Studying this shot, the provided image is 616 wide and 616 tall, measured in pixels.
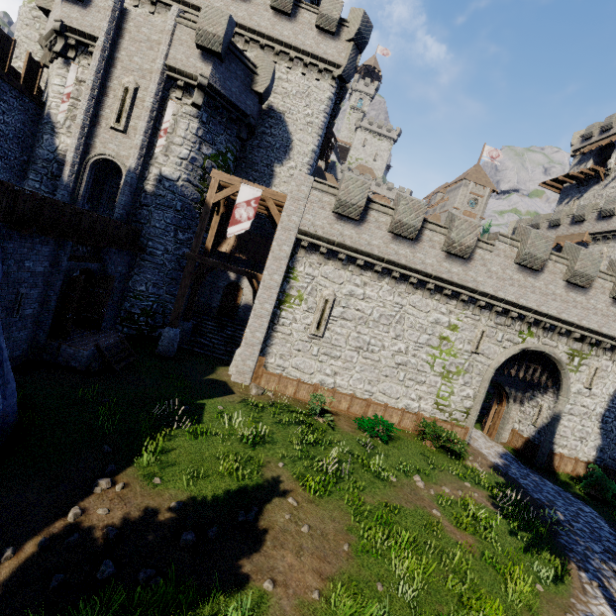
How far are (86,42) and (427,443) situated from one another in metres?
26.5

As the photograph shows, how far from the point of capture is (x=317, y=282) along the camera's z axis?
1639 centimetres

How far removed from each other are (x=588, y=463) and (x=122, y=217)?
98.2 feet

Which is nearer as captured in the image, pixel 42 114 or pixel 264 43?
pixel 42 114

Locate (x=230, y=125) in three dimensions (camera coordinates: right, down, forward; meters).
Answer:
(-4.52, -10.62, 18.31)

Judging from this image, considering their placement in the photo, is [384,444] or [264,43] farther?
[264,43]

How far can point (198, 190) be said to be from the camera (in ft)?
59.6

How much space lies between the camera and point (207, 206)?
1597 cm

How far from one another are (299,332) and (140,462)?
9.69 meters

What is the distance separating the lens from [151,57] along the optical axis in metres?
16.3

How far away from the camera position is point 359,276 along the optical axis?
54.4 ft

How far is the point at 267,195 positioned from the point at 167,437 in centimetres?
1191

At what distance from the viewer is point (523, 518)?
1220 centimetres

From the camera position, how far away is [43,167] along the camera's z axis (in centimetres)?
1636

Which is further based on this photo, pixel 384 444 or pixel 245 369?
pixel 245 369

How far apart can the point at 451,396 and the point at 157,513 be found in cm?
1563

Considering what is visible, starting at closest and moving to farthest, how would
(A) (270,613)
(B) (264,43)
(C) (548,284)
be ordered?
(A) (270,613) < (C) (548,284) < (B) (264,43)

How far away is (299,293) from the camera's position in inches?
644

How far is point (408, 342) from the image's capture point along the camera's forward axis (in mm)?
17221

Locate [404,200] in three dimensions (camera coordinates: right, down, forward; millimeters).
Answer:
(4684, -5214, 15397)

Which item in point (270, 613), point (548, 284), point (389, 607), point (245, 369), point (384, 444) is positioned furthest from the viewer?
point (548, 284)

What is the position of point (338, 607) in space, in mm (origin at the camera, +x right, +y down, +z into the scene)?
(601, 5972, 6359)

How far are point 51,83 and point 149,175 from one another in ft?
22.9
